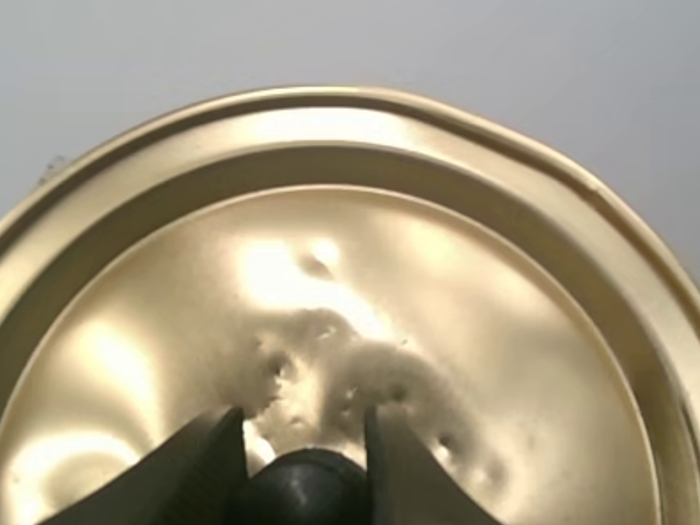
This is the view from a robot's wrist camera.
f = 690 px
camera-to-surface at 621,22 distance (centimetres): 40.6
the surface at 279,34 z-depth (centimetres): 39.2
sensor-to-surface at 692,258 distance (centimetres): 43.8
distance from camera to the surface at 61,153 (centimetres): 39.3
estimated depth of the surface at 165,78 (centimetres): 39.2
3D dist the surface at 61,153 to the surface at 172,91 (centimetres): 7.1
the surface at 552,7 depth (from camera) (centimetres): 39.9
the surface at 172,91 camera distance (centimetres): 39.4
